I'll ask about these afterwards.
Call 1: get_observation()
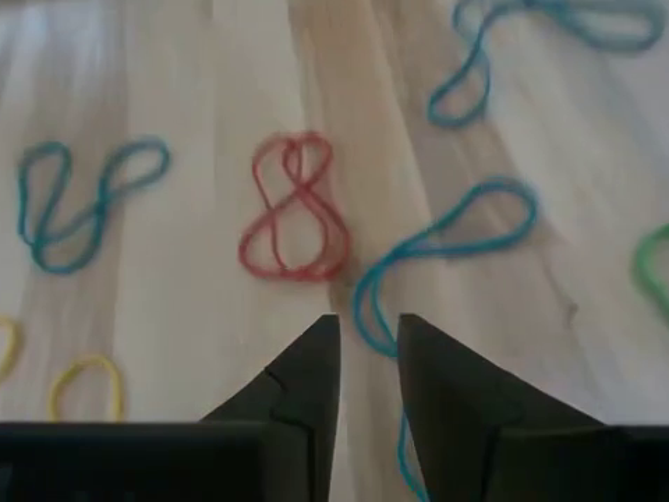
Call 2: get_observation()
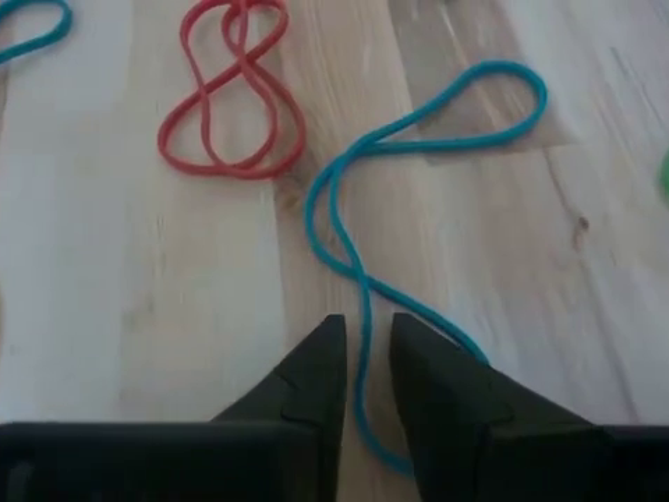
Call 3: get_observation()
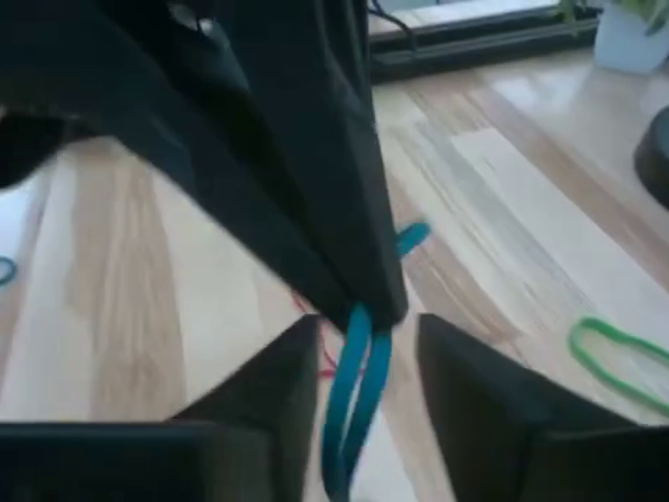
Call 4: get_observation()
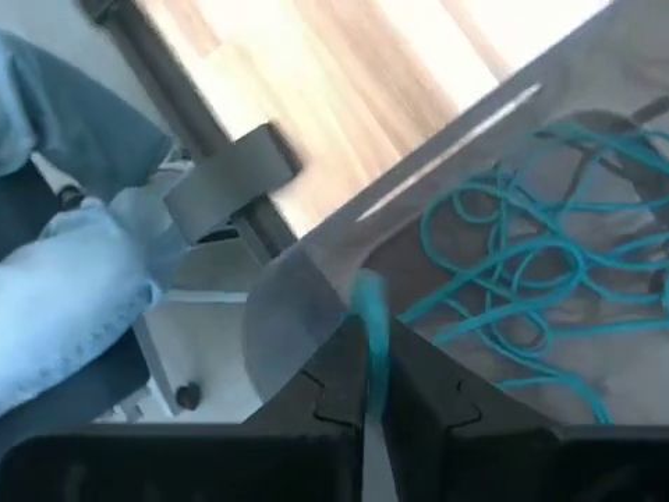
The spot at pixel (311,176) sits 19.0 centimeters from the camera.
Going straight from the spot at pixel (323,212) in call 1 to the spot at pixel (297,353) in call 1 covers 10.6 centimeters.
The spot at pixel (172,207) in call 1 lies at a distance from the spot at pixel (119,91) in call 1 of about 9.2 centimeters.
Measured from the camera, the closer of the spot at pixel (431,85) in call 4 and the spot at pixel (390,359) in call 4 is the spot at pixel (390,359) in call 4.
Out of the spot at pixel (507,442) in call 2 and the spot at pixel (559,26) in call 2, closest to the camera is the spot at pixel (507,442) in call 2.
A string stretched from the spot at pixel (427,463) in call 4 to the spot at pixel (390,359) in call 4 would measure 2.1 centimeters.
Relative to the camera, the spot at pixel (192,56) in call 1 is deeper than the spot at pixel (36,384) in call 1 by 7.1 centimeters.
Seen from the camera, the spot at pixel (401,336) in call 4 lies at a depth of 9.2 centimeters.
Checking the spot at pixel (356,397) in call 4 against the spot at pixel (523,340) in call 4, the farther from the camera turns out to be the spot at pixel (523,340) in call 4.
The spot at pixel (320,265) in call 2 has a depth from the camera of 10.8 centimeters.
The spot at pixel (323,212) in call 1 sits 18.2 centimeters from the camera.
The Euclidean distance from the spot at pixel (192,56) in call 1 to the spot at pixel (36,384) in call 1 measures 17.7 centimeters.
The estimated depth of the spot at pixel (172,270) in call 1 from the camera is 18.4 centimeters.
